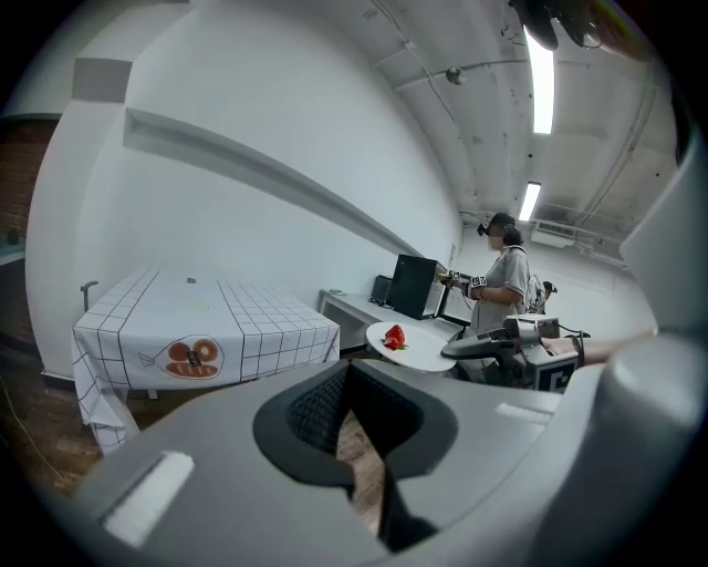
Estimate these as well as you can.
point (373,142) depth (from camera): 45.8 in
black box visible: yes
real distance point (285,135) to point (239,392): 46.3 in
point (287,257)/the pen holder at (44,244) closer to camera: no pen holder in view
